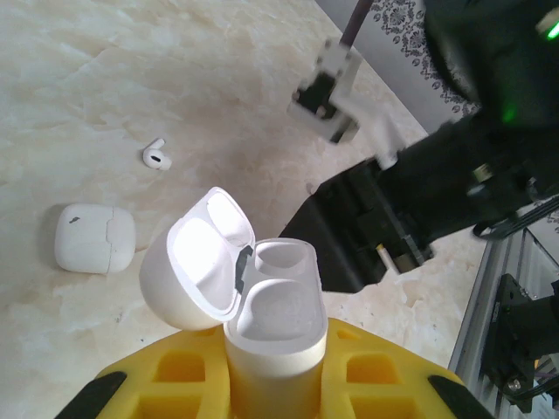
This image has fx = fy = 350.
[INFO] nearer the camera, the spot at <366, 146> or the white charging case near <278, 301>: the white charging case near <278, 301>
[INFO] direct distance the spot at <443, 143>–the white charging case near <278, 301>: 143 mm
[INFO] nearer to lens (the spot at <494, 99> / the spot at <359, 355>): the spot at <359, 355>
